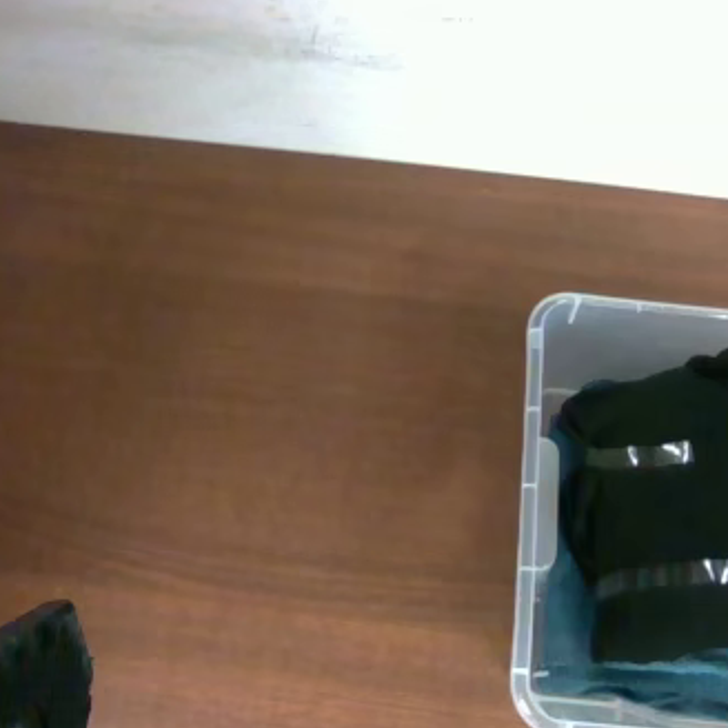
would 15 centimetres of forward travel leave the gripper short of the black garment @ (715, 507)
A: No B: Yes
B
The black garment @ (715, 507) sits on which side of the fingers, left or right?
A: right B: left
A
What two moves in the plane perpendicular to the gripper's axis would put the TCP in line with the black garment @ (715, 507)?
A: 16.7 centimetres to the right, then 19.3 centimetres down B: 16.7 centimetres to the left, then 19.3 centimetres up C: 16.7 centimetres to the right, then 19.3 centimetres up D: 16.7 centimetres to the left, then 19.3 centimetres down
A
